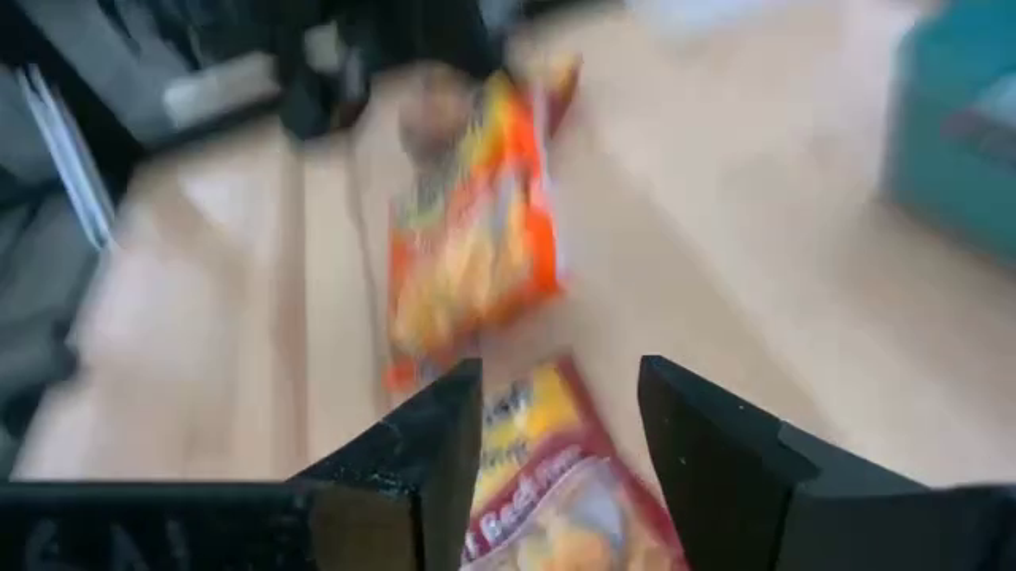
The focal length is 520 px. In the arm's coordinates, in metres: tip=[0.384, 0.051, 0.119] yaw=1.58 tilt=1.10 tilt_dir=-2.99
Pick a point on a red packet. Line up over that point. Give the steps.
Red packet: pixel (554, 500)
Spot straight below the gripper: (626, 541)
Gap right in the image: about -0.025 m
Gap up in the image: about 0.012 m
Image right, in the arm's axes = (cos(yaw), sin(yaw)) = (cos(1.58), sin(1.58)) = (-0.009, 1.000)
Image up, in the arm's axes = (-sin(yaw), cos(yaw)) = (-1.000, -0.009)
Move = gap right * image right + gap up * image up = -0.025 * (-0.009, 1.000) + 0.012 * (-1.000, -0.009) = (-0.012, -0.025) m
Goal = tip + move = (0.384, 0.051) + (-0.012, -0.025) = (0.372, 0.026) m
Distance to move = sqrt((-0.012)^2 + (-0.025)^2) = 0.028 m
Lined up before moving (within 0.02 m)? 0.028 >= 0.02, so no
